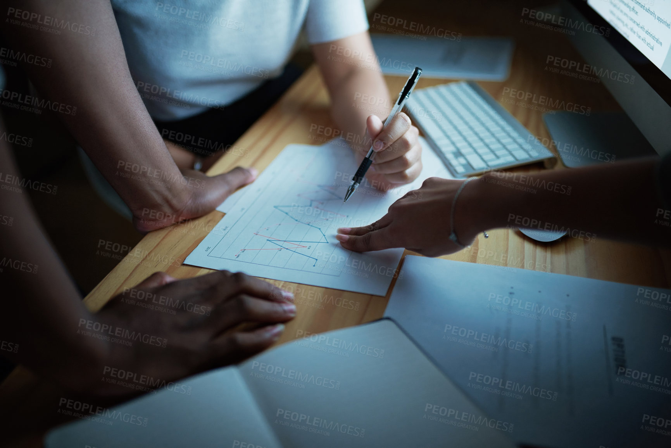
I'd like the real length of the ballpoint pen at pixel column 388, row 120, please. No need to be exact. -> ~14 cm
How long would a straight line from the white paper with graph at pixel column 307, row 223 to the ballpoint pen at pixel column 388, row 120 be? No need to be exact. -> ~13 cm
